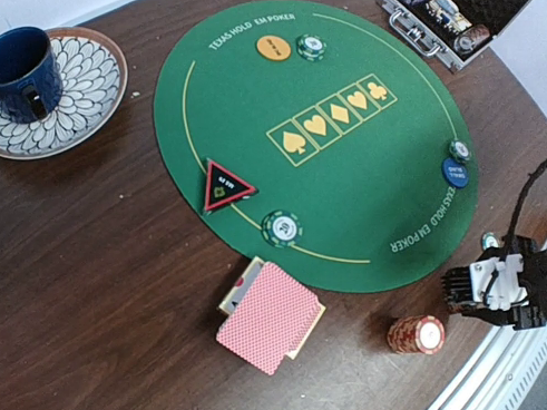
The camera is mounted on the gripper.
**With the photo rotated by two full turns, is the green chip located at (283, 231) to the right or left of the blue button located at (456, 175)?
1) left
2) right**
1

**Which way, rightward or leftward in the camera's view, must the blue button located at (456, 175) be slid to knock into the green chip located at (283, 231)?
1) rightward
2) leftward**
2

